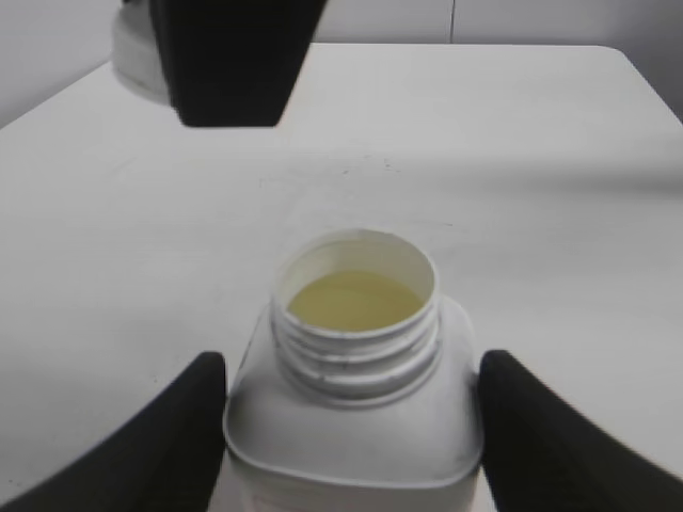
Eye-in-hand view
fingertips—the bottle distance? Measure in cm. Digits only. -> 2.2
